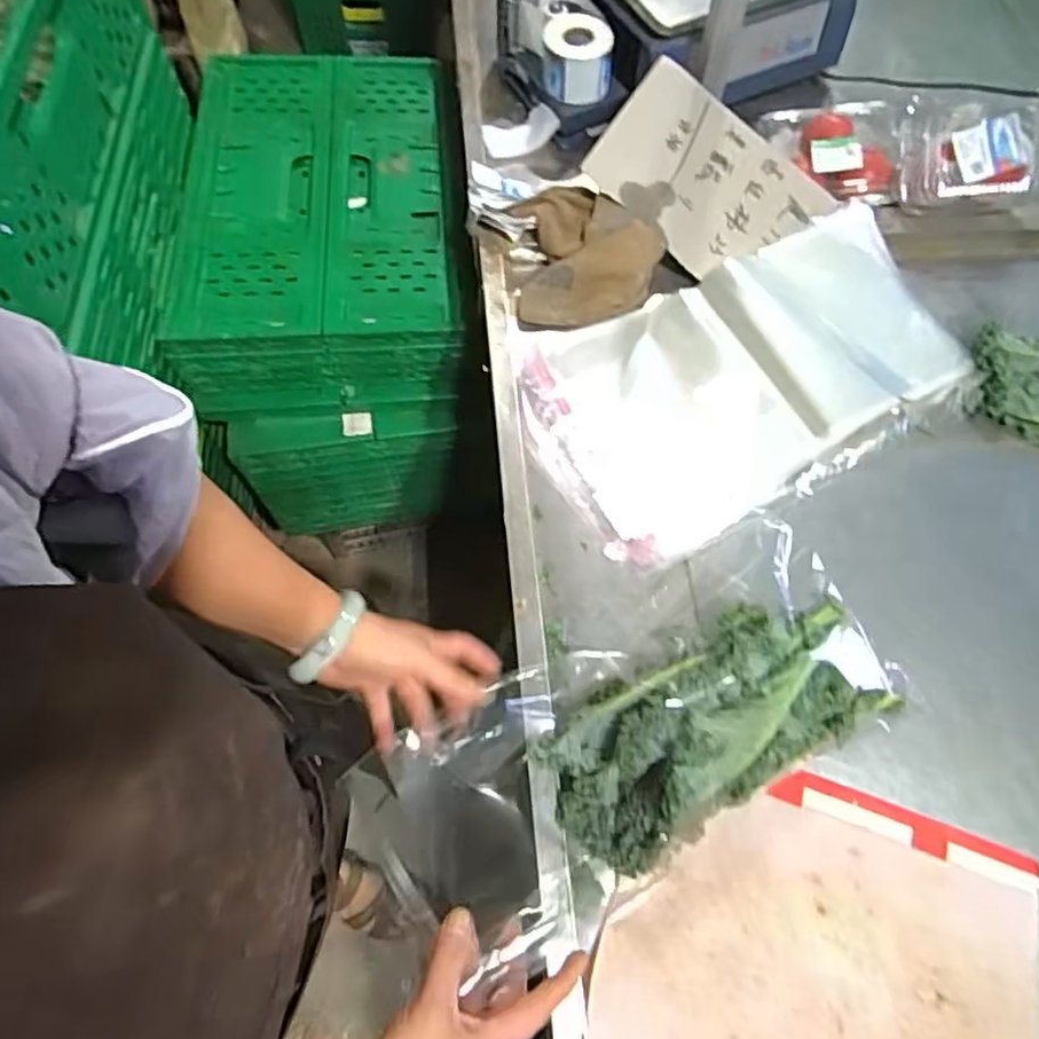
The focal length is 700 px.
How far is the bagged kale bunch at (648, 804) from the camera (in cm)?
56.6
